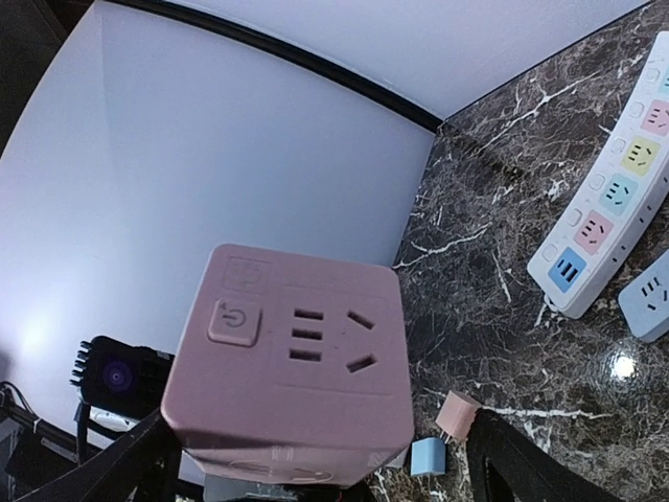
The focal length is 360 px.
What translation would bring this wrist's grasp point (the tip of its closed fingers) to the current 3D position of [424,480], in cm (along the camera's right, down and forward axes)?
(12.1, 22.5, 26.9)

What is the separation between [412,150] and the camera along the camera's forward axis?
0.811 m

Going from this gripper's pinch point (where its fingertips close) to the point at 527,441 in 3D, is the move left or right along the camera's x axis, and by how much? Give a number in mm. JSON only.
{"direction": "right", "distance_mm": 50}

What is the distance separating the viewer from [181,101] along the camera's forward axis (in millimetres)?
687

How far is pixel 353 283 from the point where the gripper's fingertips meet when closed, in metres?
0.044

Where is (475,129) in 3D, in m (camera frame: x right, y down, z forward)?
(0.276, -0.225, 0.593)

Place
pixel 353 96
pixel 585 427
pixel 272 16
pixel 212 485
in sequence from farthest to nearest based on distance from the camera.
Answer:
pixel 353 96, pixel 272 16, pixel 585 427, pixel 212 485

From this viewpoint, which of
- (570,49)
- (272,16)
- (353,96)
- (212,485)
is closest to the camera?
(212,485)

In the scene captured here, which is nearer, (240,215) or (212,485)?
(212,485)

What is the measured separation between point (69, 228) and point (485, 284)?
2.550 feet

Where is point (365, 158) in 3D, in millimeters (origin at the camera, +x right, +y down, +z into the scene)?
(91, -209, 782)

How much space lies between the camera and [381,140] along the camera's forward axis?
0.792 meters

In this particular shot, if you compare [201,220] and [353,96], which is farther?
[353,96]

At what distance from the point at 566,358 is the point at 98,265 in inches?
30.98

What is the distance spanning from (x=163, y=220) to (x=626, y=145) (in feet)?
2.453

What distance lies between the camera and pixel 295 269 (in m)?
0.103

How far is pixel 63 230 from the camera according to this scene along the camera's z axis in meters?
0.622

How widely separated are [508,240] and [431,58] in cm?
40.2

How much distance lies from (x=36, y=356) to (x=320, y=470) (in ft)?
2.755

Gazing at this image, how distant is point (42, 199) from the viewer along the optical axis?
1.997ft

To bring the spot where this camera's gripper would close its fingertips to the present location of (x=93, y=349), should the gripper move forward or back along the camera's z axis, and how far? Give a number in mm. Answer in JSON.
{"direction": "forward", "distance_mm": 52}

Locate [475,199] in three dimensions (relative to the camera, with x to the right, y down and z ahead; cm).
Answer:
(23.4, -8.2, 52.2)

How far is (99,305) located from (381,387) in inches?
29.24

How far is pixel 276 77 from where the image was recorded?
0.738 meters

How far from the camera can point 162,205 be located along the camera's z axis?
0.678 meters

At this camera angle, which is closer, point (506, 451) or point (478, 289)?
point (506, 451)

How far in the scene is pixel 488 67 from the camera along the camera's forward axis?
0.546 meters
